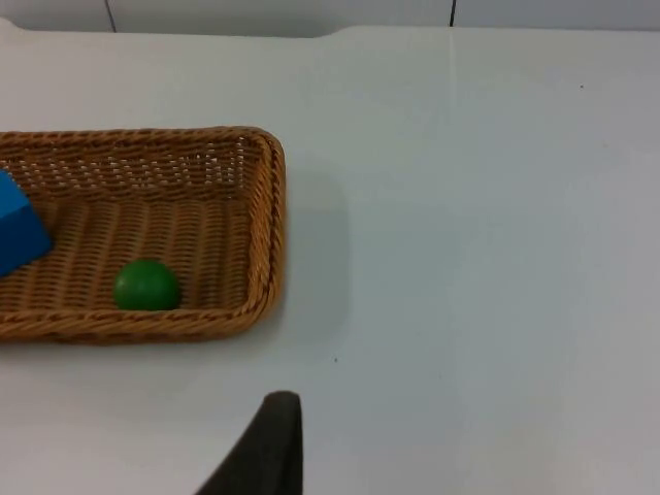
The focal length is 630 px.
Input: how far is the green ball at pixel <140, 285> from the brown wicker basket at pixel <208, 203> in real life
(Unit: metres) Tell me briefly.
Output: Just about 0.123 metres.
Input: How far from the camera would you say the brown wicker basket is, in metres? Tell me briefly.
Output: Roughly 0.530 metres from the viewpoint.
